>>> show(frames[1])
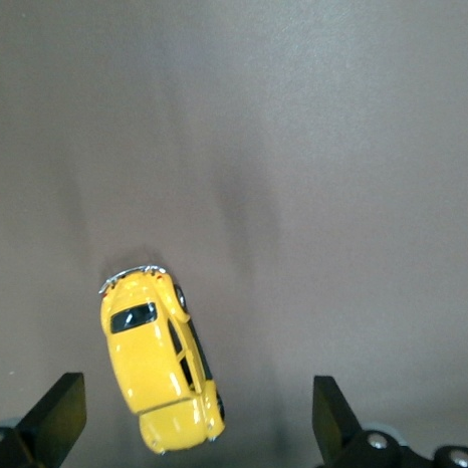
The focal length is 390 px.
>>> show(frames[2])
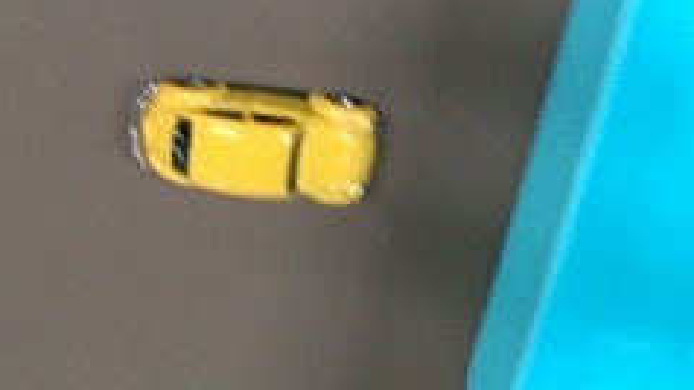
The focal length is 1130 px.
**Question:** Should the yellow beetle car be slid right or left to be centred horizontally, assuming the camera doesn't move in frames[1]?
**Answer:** right

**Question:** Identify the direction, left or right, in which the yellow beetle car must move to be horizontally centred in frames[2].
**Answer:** right

